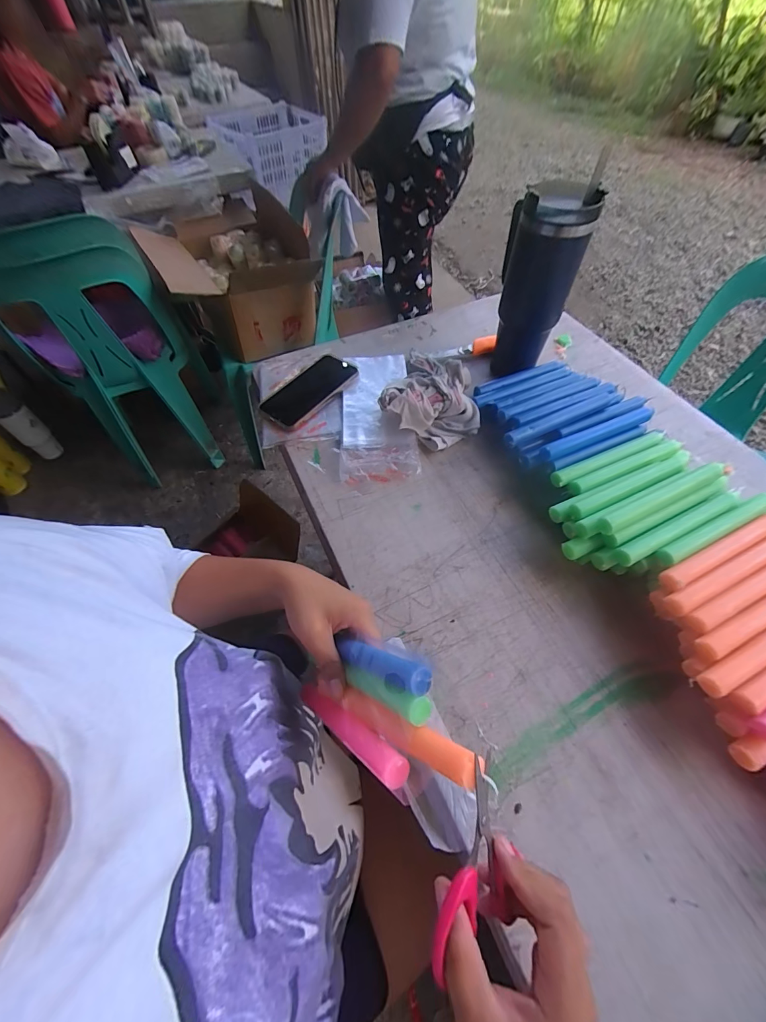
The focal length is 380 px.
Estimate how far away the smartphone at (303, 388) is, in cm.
58.9
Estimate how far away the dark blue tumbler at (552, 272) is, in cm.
52.4
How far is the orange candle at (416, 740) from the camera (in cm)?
27.1
